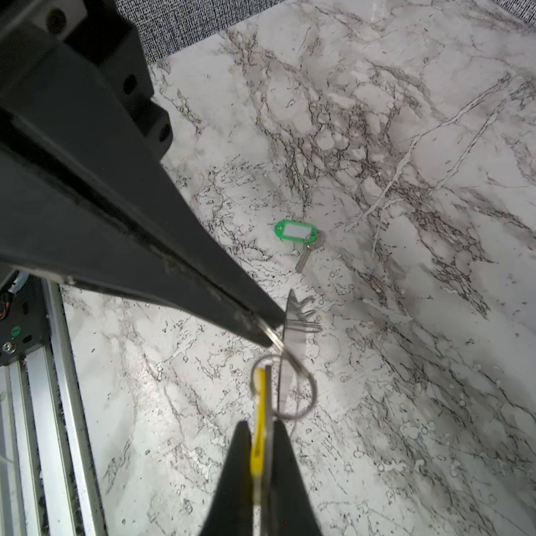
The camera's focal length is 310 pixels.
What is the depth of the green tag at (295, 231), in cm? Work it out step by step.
Actual size: about 4.9 cm
Edges: (274, 227), (316, 235)
Size in the image = sqrt((316 - 274)^2 + (235 - 227)^2) = 43 px
Depth = focal length * actual size / size in the image = 310 * 4.9 / 43 = 35.3 cm
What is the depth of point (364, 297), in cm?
31.2
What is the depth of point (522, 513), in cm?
23.3
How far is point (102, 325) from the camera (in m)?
0.337
